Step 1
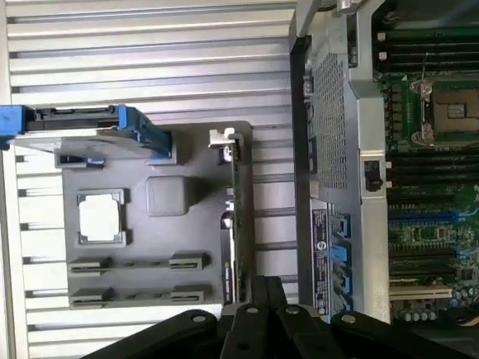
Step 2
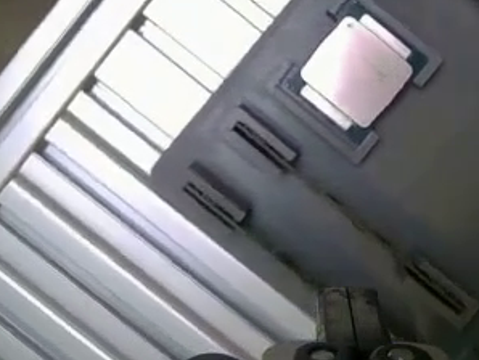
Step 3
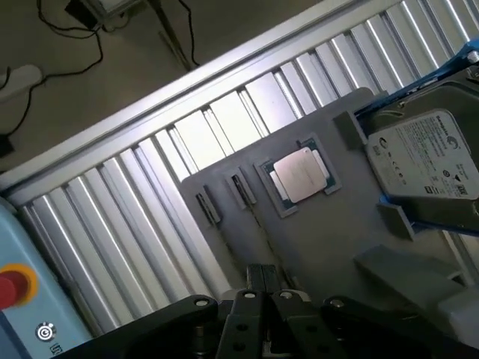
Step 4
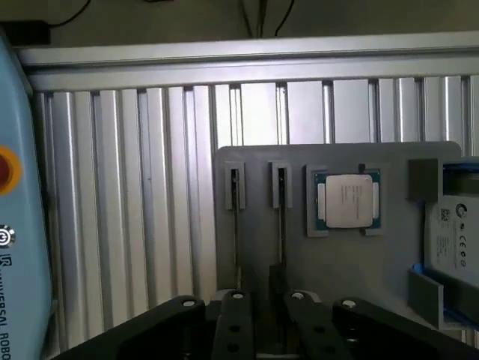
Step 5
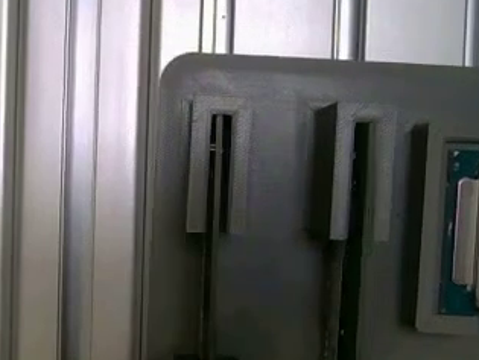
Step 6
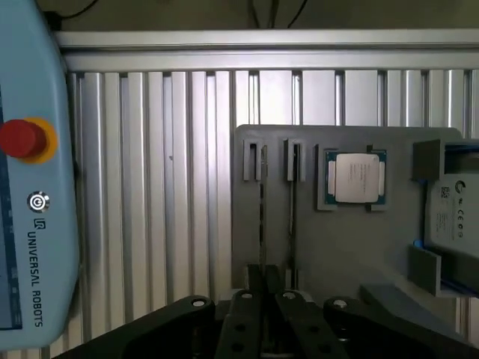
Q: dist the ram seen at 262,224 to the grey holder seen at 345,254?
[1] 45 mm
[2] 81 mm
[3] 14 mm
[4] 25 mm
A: 2
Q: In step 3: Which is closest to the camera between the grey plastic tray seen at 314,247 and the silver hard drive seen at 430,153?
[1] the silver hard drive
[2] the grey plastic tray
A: 1
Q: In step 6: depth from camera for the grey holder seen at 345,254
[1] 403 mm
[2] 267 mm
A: 2
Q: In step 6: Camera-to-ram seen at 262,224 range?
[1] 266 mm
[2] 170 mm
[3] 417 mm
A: 1
